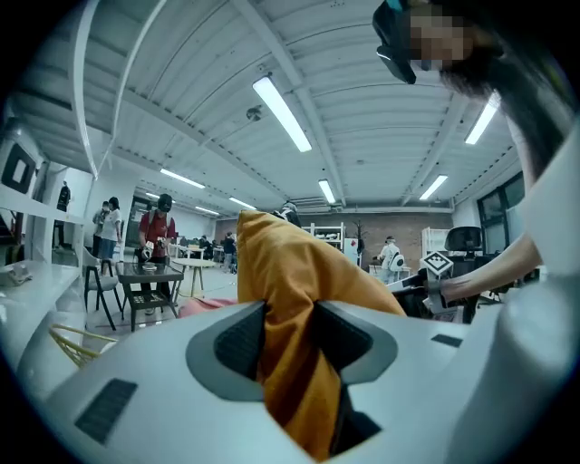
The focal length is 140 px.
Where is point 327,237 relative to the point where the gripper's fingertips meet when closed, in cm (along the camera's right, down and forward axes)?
(116.5, 7.9, 408.4)

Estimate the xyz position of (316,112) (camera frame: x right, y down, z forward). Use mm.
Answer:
(339, -1546, 1392)

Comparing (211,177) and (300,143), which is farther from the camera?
(211,177)

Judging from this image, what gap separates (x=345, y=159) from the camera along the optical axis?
2.444 meters

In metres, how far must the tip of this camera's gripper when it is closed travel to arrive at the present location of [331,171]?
2.940

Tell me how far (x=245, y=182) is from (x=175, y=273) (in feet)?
10.800

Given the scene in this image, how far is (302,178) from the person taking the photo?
338.1 cm

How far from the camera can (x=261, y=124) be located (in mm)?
1801

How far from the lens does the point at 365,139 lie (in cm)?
183.5

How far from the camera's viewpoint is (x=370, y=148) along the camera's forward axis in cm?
200.9

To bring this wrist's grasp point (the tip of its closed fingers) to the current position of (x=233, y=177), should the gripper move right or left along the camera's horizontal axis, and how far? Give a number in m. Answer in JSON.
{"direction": "left", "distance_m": 1.585}

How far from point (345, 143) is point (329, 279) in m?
2.685

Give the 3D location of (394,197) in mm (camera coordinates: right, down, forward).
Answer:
(3229, -1135, 3553)

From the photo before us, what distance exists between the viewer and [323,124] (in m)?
1.707

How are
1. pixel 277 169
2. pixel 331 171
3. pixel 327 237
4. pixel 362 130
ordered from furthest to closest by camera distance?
pixel 327 237, pixel 277 169, pixel 331 171, pixel 362 130

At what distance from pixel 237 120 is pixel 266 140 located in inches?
24.21

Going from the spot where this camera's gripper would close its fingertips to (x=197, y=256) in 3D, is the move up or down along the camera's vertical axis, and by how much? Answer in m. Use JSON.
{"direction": "down", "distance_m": 0.742}

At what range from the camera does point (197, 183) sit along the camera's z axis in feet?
10.093

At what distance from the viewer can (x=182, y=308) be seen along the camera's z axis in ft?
0.693

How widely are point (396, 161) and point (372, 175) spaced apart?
0.691m

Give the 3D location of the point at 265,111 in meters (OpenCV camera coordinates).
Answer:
(-0.346, -1.748, 1.559)

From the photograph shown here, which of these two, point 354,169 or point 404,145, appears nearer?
point 404,145

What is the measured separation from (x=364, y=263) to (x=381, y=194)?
218.7 centimetres

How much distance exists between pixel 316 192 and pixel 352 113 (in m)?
2.721

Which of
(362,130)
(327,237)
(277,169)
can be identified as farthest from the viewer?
(327,237)

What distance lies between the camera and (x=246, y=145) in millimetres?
2286

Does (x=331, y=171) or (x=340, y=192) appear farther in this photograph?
(x=340, y=192)
